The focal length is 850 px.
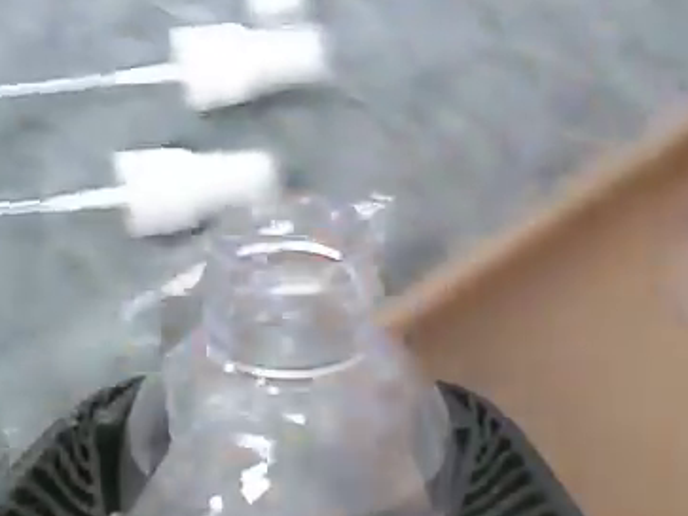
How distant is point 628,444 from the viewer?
0.811 feet

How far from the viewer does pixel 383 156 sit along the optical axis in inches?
10.22

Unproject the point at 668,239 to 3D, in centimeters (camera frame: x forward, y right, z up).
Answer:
(26.6, 10.0, 0.6)

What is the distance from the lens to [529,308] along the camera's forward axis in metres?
0.253

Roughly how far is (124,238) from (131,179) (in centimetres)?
1.7

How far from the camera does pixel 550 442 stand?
0.798 feet

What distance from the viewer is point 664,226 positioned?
0.267m

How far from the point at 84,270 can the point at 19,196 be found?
0.028 m

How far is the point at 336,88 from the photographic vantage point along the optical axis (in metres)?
0.264

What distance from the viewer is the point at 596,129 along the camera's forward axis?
0.275m

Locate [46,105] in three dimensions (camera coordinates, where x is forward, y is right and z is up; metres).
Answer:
(0.246, -0.086, 0.044)

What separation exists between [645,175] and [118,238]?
15.5 cm

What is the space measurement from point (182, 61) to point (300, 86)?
0.036 m

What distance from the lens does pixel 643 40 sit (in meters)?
0.288

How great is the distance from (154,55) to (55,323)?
0.279 ft

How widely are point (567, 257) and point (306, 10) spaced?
0.111m

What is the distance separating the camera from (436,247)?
255mm

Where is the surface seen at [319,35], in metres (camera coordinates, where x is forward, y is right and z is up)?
(0.267, -0.008, 0.069)
